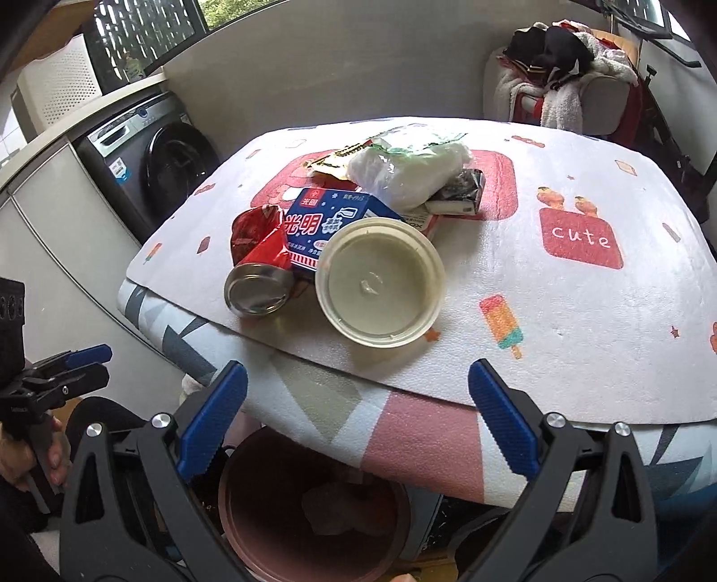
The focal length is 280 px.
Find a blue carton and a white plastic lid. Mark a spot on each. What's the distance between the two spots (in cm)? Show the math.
Blue carton: pixel (317, 213), depth ≈ 23.0 cm
White plastic lid: pixel (379, 273), depth ≈ 19.6 cm
Offset in the image plane ≈ 7.4 cm
Depth offset = 23.0 − 19.6 = 3.4 cm
Straight-line distance = √(offset in the image plane² + depth offset²) = √(7.4² + 3.4²) = 8.1 cm
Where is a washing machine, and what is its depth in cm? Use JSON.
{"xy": [145, 158], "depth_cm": 64.3}
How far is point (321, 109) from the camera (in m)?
1.015
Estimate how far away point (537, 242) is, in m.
0.214
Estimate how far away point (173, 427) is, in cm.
6.2
